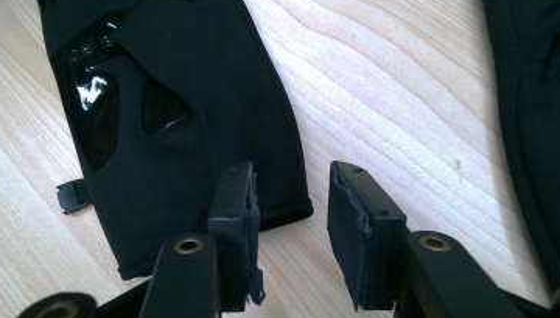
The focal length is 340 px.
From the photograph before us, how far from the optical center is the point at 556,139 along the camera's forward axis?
14.0 cm

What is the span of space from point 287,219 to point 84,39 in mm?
125

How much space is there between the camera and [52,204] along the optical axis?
0.148 meters

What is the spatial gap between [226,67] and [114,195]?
71mm

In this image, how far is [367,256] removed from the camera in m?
0.074

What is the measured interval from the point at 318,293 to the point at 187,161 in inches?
3.00

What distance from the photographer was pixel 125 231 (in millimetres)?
128

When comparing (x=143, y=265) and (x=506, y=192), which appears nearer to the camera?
(x=143, y=265)

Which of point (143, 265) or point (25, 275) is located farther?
point (25, 275)

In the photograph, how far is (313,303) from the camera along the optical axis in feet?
0.451

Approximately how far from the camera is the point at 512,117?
14.5cm

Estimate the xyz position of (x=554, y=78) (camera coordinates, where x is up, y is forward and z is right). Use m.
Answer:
(0.033, 0.145, 0.113)

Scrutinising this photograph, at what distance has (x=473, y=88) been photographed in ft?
0.521

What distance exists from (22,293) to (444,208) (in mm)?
184

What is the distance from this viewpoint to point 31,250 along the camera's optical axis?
143 millimetres

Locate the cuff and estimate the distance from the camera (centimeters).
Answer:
(168,134), 13.9 centimeters

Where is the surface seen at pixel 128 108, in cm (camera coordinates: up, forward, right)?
(2.2, 14.3, -6.6)

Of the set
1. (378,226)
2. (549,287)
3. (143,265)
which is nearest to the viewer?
(378,226)
